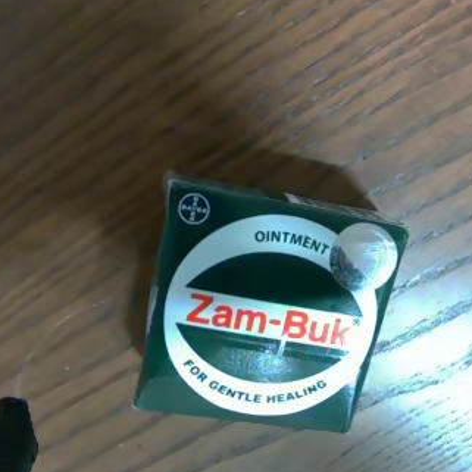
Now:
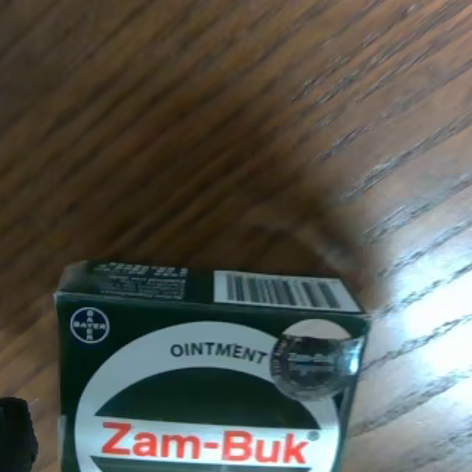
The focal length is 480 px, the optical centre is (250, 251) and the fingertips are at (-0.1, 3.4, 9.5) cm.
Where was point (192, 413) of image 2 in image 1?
[264, 293]
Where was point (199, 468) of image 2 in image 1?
[262, 342]
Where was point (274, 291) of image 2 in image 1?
[332, 206]
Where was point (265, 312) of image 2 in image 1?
[331, 213]
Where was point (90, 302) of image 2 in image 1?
[197, 189]
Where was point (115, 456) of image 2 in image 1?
[196, 325]
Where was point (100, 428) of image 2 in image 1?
[188, 298]
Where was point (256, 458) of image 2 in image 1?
[309, 337]
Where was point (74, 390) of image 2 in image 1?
[170, 264]
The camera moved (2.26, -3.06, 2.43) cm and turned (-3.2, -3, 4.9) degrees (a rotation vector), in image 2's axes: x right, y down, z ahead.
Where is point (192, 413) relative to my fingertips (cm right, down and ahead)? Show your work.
Match in image 1: (264, 293)
Lens distortion: small
Without the rotation = (264, 293) rotated by (3.2, 3, -4.9) degrees = (292, 264)
Parallax in y = 264 - 413 = -149 px
Pixels from centre = 264 - 251 = 13 px
Depth = (focal length * move down - pixels from centre * move ahead) / parallax = (480 * (-3.06) - 13 * 2.43) / (-149) = (-1468.8 - 31.59) / (-149) = -1500.39 / (-149) = 10.1 cm
Right of the camera = (x - centre x) * depth / focal length = (192 - 250) * 10.1 / 480 = -1.2 cm
Down from the camera = (y - centre y) * depth / focal length = (413 - 251) * 10.1 / 480 = 3.4 cm
Offset = (right, down, depth) - fingertips = (-1.2, 3.4, 10.1) - (-0.1, 3.4, 9.5) = (-1.1, 0.0, 0.6) cm
Between the fingers? yes
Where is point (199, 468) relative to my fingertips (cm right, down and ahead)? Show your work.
Match in image 1: (262, 342)
Lens distortion: small
Without the rotation = (262, 342) rotated by (3.2, 3, -4.9) degrees = (294, 312)
Parallax in y = 312 - 468 = -156 px
Pixels from centre = 312 - 251 = 61 px
Depth = (focal length * move down - pixels from centre * move ahead) / parallax = (480 * (-3.06) - 61 * 2.43) / (-156) = (-1468.8 - 148.23) / (-156) = -1617.03 / (-156) = 10.4 cm
Right of the camera = (x - centre x) * depth / focal length = (199 - 250) * 10.4 / 480 = -1.1 cm
Down from the camera = (y - centre y) * depth / focal length = (468 - 251) * 10.4 / 480 = 4.7 cm
Offset = (right, down, depth) - fingertips = (-1.1, 4.7, 10.4) - (-0.1, 3.4, 9.5) = (-1.0, 1.3, 0.9) cm
Between the fingers? maybe
